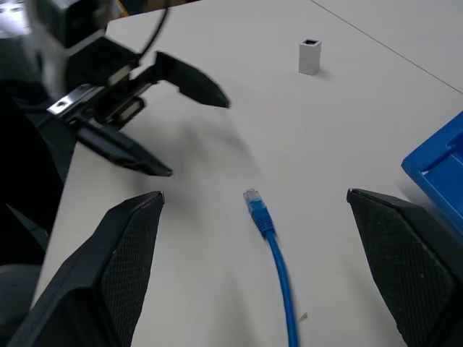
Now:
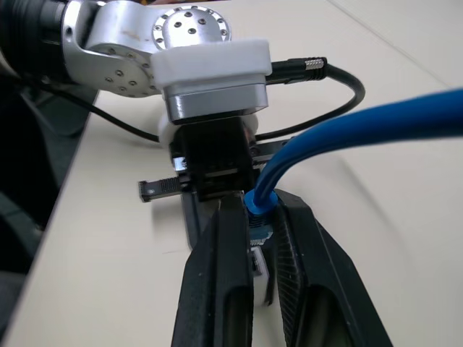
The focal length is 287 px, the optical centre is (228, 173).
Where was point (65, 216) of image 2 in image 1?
[73, 203]
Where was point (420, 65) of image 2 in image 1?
[363, 35]
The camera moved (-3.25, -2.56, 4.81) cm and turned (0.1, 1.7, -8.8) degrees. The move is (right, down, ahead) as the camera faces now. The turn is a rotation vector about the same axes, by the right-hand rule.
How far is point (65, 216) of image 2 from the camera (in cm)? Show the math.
In image 1: (73, 203)
Lens distortion: small
Without the rotation = (73, 203) rotated by (-0.1, -1.7, 8.8) degrees = (59, 179)
Disparity in y = 179 - 216 = -37 px
Pixels from centre = 179 - 173 = 6 px
Depth = (focal length * move down - pixels from centre * move ahead) / disparity = (287 * (-2.56) - 6 * 4.81) / (-37) = (-734.72 - 28.86) / (-37) = -763.58 / (-37) = 20.6 cm
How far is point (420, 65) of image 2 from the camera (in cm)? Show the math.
In image 1: (363, 35)
Lens distortion: small
Without the rotation = (363, 35) rotated by (-0.1, -1.7, 8.8) degrees = (372, 59)
Disparity in x = 372 - 420 = -48 px
Pixels from centre = 372 - 228 = 144 px
Depth = (focal length * move right - pixels from centre * move ahead) / disparity = (287 * (-3.25) - 144 * 4.81) / (-48) = (-932.75 - 692.64) / (-48) = -1625.39 / (-48) = 33.9 cm
